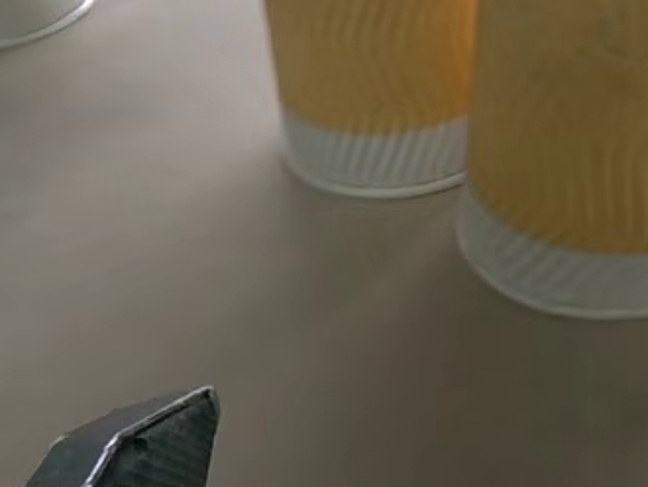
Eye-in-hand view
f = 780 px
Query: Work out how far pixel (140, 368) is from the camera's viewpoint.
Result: approx. 185 millimetres
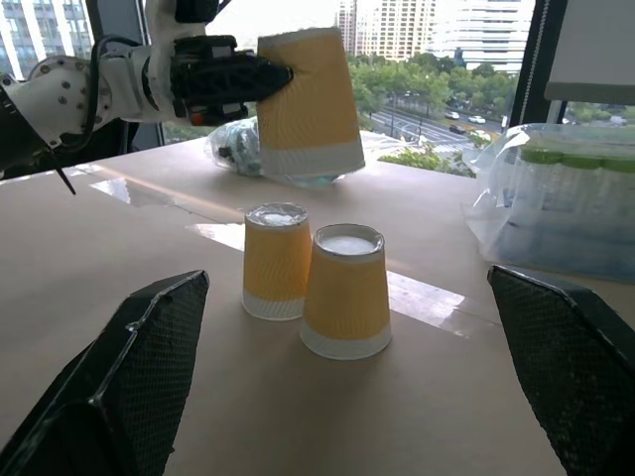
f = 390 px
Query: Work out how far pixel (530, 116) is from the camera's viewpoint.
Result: approx. 709 millimetres
